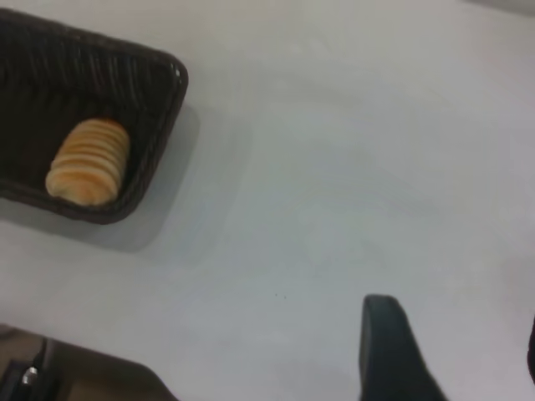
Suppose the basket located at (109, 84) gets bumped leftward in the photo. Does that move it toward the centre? no
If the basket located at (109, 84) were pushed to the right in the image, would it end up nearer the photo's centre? yes
